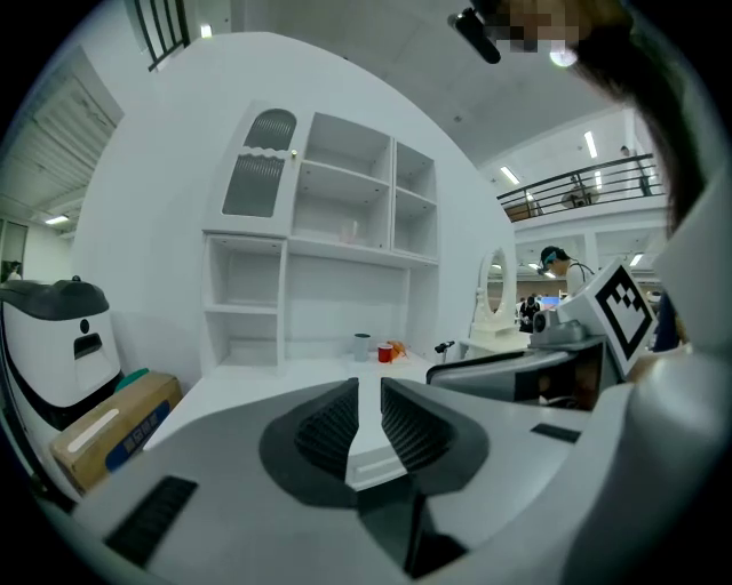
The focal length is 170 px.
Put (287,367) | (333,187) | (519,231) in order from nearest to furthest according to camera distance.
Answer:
1. (287,367)
2. (333,187)
3. (519,231)

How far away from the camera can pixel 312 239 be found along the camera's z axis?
0.578 metres

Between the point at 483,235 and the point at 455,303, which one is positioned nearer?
the point at 455,303

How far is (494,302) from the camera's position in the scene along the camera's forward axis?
1.575 meters

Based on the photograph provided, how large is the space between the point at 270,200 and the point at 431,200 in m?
0.781

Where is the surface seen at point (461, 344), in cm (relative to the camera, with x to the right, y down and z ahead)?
(76.1, 41.3, 125.8)

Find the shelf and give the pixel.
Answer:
(342,240)

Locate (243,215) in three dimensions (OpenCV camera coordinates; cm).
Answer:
(-41.0, -25.9, 47.3)

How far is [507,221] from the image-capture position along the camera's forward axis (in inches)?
65.24

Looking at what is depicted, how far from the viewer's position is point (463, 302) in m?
1.256

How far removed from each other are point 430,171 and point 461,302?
0.946 m

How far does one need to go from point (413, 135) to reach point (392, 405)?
1.649 metres

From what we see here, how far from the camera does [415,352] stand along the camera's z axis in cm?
93.7

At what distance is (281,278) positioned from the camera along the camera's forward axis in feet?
1.802

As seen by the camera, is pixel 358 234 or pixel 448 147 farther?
pixel 448 147

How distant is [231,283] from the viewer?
25.68 inches

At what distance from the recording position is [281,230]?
52.3 centimetres

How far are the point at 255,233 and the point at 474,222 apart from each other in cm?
160.8
